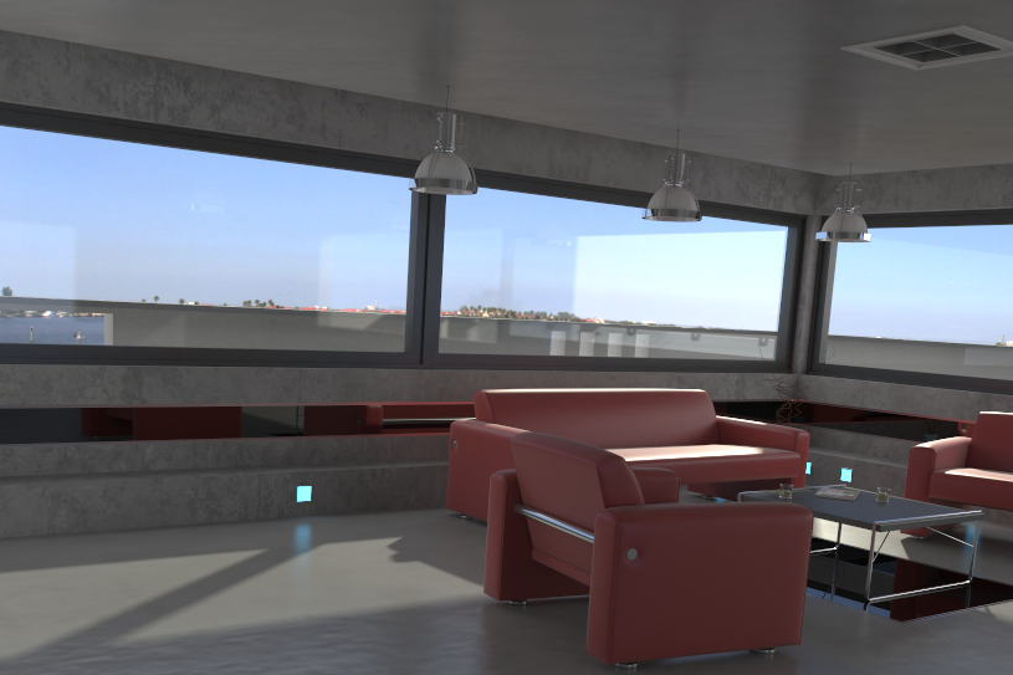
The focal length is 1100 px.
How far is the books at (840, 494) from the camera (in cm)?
680.7
